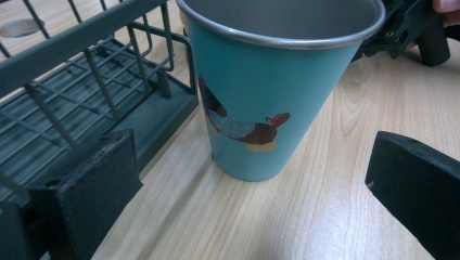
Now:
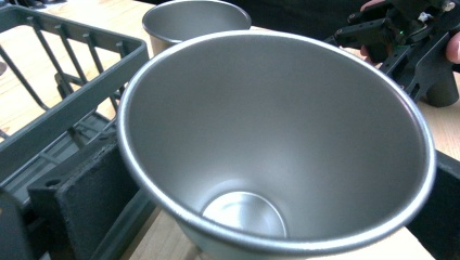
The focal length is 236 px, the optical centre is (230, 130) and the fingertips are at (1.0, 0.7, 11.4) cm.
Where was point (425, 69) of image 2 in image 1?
[413, 18]
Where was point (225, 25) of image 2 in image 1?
out of view
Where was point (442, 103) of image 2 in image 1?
[434, 62]
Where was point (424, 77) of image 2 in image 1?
[412, 25]
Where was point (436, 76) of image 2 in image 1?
[424, 25]
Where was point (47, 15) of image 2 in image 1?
out of view
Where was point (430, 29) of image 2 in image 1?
out of view
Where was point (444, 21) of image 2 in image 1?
out of view
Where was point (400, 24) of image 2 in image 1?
out of view
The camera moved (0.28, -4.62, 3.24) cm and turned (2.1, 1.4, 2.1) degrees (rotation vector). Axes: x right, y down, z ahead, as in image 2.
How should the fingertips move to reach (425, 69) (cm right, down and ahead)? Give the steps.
Same point in image 1: (413, 18)
Lens distortion: small
With the camera's turn undone = (413, 18) rotated by (-2.1, -1.4, -2.1) degrees = (397, 24)
Disparity in y = 24 - 69 = -45 px
Pixels from centre = 24 - 130 = -106 px
Depth = (focal length * move down - pixels from centre * move ahead) / disparity = (236 * (-4.62) - (-106) * 3.24) / (-45) = (-1090.32 - (-343.44)) / (-45) = -746.88 / (-45) = 16.6 cm
Right of the camera ~ 13.9 cm
Down from the camera ~ -4.3 cm
Offset = (right, down, depth) - fingertips = (13.9, -4.3, 16.6) - (1.0, 0.7, 11.4) = (12.9, -5.0, 5.2) cm
Would the fingertips close on that exact spot? no
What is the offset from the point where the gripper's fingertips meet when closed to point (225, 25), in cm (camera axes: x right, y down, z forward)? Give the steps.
Same point in image 1: out of view, so can't triangulate
Estimated depth ~ 20.1 cm
Right of the camera = (x - centre x) * depth / focal length = (225 - 230) * 20.1 / 236 = -0.4 cm
Down from the camera = (y - centre y) * depth / focal length = (25 - 130) * 20.1 / 236 = -8.9 cm
Offset = (right, down, depth) - fingertips = (-0.4, -8.9, 20.1) - (1.0, 0.7, 11.4) = (-1.4, -9.6, 8.7) cm
Would the fingertips close on that exact spot? no
